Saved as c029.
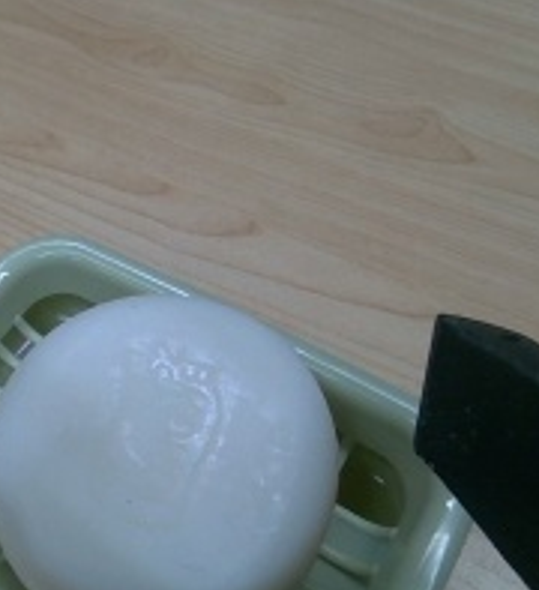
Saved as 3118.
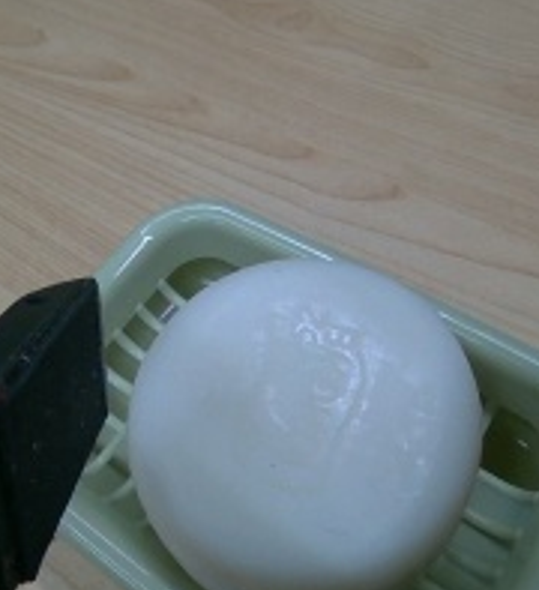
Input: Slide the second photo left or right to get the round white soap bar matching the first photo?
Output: left
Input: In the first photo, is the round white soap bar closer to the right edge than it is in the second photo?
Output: no
